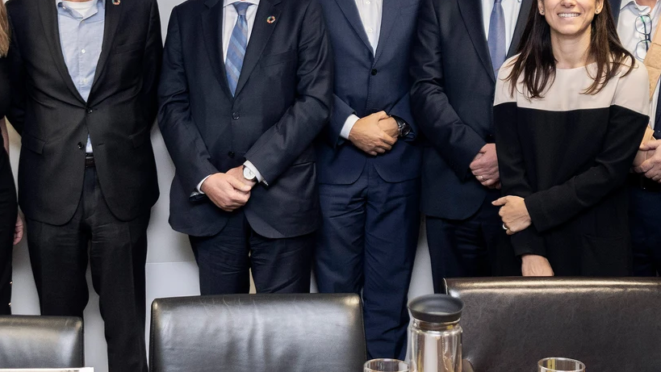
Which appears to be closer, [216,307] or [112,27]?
[216,307]

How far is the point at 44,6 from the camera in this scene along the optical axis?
3.95 meters

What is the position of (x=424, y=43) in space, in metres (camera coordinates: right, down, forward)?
(0.37, -0.57, 4.21)

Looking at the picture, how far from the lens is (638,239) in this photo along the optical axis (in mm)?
4068

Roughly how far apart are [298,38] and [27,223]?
131 centimetres

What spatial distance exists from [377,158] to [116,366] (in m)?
1.34

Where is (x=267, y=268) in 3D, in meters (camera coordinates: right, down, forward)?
(-0.25, 0.32, 4.17)

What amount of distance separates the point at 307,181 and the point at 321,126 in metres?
0.23

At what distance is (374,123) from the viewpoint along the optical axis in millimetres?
4225

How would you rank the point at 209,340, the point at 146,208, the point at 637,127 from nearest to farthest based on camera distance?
the point at 209,340, the point at 637,127, the point at 146,208

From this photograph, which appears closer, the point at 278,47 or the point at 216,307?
the point at 216,307

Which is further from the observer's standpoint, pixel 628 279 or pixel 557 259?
pixel 557 259

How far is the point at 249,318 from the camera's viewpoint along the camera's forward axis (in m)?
2.53

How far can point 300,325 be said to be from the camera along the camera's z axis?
2547 millimetres

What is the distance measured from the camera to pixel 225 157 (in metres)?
4.11

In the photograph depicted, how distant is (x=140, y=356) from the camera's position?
4.14 m

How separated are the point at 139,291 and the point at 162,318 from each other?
1.76 metres

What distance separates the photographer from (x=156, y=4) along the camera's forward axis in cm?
427

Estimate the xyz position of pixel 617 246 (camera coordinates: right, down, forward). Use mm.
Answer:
(932, 192, 3635)

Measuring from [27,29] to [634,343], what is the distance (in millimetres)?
2479

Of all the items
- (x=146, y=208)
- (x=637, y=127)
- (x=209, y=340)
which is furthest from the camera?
(x=146, y=208)

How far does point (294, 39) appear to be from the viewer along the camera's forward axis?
4101 mm

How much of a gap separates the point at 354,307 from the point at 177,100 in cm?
182
